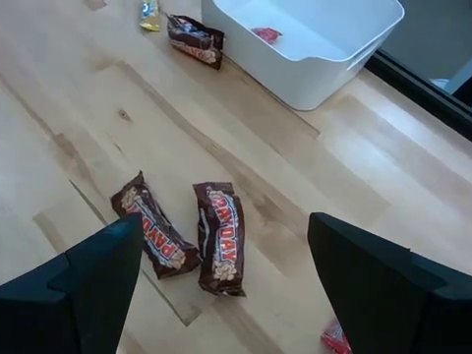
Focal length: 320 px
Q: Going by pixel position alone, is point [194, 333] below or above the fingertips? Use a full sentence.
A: Point [194, 333] appears below the fingertips in the image.
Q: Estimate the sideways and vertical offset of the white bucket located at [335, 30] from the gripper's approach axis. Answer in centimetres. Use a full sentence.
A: In the gripper frame, pointing the fingers straight at the white bucket located at [335, 30] calls for a shift of 15.1cm right and 8.9cm up.
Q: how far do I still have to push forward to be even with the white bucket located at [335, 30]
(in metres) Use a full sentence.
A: The gripper's remaining advance to be level with the white bucket located at [335, 30] is 0.335m.
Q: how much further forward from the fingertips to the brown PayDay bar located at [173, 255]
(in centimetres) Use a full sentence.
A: Along the tool axis, the brown PayDay bar located at [173, 255] sits beyond the tool tip by 11.4cm.
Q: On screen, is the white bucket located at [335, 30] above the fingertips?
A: Yes.
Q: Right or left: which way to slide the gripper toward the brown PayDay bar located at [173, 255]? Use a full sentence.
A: To line up with the brown PayDay bar located at [173, 255], the gripper must shift left.
